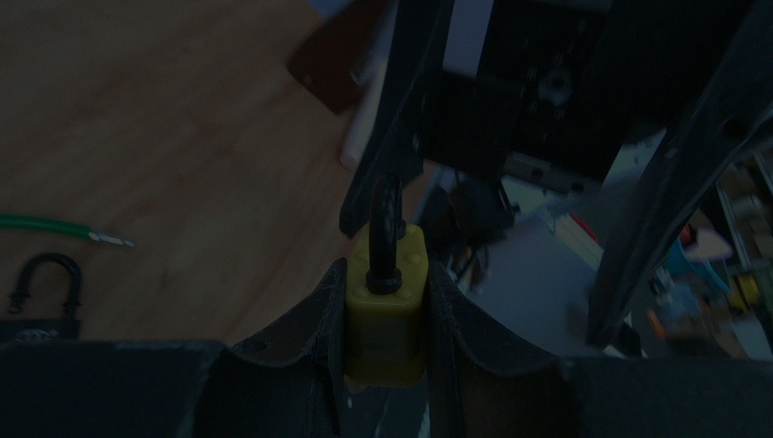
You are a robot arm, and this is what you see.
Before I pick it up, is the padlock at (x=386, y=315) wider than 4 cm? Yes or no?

No

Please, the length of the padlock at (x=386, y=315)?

Around 6.4 cm

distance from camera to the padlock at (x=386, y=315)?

Around 11.1 cm

